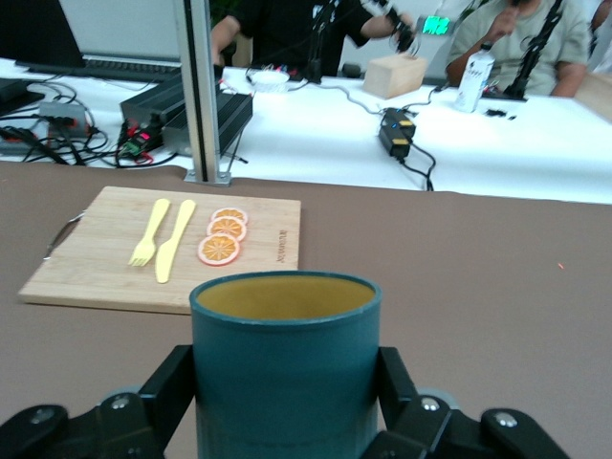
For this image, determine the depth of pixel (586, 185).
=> Around 80.3cm.
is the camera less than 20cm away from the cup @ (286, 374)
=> Yes.
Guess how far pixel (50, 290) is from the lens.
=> Around 44.2cm.
